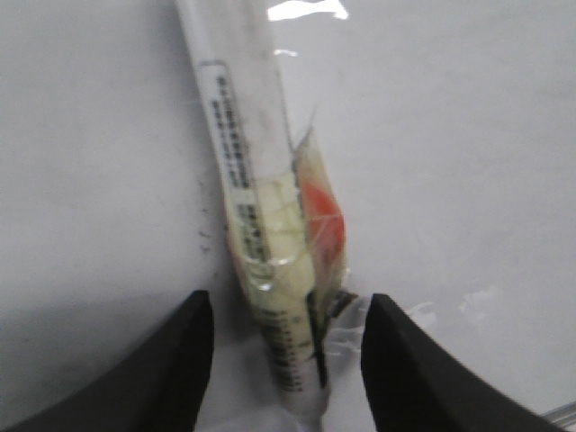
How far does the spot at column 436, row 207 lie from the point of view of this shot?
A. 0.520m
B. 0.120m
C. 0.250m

B. 0.120m

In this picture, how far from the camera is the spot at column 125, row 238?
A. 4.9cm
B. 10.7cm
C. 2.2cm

B. 10.7cm

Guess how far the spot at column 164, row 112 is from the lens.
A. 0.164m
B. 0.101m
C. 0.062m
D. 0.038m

B. 0.101m

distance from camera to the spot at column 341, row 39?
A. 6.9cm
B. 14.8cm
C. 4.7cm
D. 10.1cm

D. 10.1cm

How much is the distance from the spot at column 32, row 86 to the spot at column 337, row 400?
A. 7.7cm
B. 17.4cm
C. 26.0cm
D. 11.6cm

D. 11.6cm

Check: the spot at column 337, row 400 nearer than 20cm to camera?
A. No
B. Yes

B. Yes

